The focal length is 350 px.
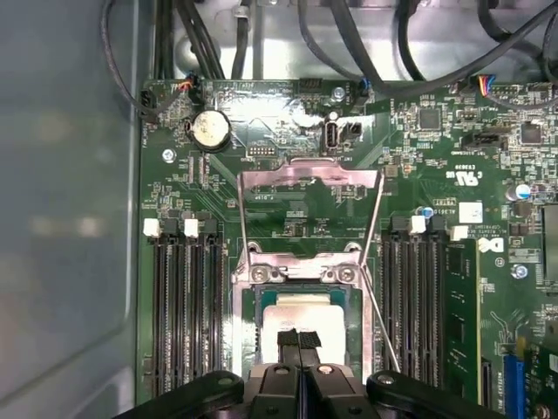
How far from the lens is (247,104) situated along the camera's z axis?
0.195 meters

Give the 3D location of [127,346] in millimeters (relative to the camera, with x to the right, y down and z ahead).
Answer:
(-81, 71, 182)

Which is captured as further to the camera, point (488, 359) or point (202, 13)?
point (202, 13)

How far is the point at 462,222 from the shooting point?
0.632 ft

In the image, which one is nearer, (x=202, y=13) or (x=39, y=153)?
(x=39, y=153)

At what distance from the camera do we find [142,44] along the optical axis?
0.650 ft

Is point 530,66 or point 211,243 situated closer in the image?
point 211,243

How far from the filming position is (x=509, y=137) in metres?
0.195

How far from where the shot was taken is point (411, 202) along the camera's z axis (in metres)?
0.193

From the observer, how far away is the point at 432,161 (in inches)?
7.65

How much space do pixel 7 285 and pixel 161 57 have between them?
6.35 inches

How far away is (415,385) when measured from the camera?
0.104 m

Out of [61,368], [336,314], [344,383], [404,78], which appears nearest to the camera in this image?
[344,383]

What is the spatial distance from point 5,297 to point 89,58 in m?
0.100

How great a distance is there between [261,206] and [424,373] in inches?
5.01

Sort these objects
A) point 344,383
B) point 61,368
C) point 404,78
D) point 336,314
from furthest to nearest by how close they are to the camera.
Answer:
point 404,78 > point 336,314 > point 61,368 > point 344,383

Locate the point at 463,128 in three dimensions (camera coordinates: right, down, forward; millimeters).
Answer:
(105, -48, 195)

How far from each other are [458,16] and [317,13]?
0.087 m

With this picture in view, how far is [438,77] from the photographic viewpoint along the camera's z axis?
21.0 centimetres

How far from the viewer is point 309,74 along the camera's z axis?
209 mm

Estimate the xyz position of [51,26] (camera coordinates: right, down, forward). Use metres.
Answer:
(-0.080, -0.066, 0.120)

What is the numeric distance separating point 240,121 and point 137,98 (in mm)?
58

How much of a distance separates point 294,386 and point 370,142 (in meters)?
0.138
